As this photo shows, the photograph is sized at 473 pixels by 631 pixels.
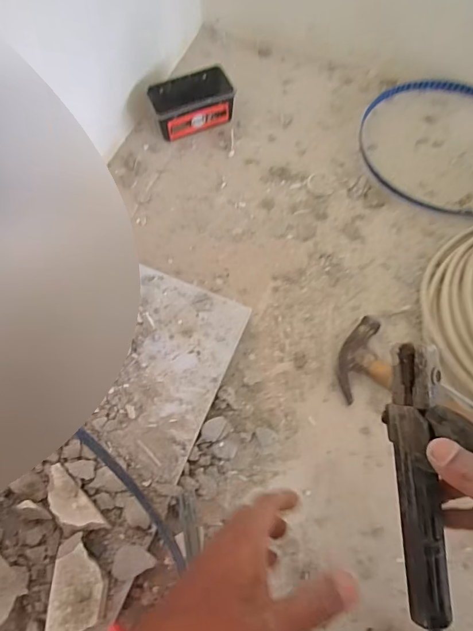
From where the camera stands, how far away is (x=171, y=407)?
52.6cm

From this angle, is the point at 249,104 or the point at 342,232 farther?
the point at 249,104

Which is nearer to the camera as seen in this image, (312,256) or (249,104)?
(312,256)

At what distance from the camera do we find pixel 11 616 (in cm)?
41.7

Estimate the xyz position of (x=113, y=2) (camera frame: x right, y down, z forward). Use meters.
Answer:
(-0.187, -0.475, 0.646)

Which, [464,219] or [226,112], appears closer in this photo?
[464,219]

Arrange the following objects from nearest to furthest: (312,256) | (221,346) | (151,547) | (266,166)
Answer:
(151,547) → (221,346) → (312,256) → (266,166)

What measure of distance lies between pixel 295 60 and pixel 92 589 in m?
0.883

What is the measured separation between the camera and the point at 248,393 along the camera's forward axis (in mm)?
563

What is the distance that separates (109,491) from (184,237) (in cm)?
37.1

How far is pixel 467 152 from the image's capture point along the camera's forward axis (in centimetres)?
69.9

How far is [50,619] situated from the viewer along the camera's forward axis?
413 mm

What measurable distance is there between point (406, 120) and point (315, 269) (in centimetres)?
34.7

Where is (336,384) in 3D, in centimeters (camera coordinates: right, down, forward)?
(13.1, 9.1, 55.9)

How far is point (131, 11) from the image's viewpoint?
26.73 inches

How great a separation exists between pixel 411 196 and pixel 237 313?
13.87 inches

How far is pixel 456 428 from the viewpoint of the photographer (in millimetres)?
274

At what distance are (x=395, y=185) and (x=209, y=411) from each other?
466mm

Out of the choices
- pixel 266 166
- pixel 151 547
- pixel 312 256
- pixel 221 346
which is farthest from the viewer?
pixel 266 166

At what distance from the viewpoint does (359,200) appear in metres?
0.672

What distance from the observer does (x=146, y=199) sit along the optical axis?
0.687m

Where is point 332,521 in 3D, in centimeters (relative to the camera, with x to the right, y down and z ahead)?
(11.4, 24.3, 50.3)

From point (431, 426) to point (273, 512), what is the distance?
0.393 ft
